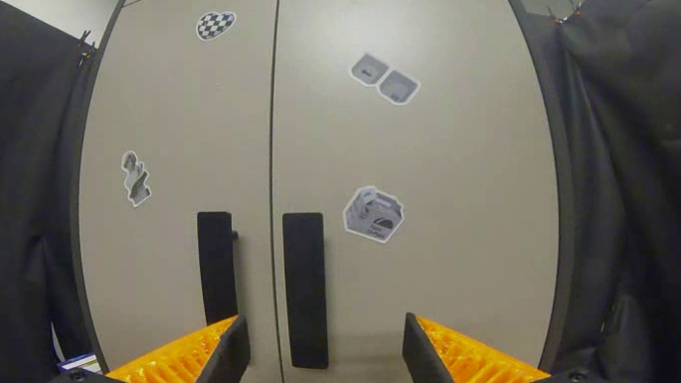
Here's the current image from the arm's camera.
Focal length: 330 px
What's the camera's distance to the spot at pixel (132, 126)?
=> approximately 0.290 m
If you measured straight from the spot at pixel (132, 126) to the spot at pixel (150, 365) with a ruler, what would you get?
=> approximately 0.300 m
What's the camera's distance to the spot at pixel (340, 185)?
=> approximately 0.261 m
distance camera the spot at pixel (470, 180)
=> approximately 0.248 m
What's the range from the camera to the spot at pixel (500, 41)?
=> approximately 0.257 m
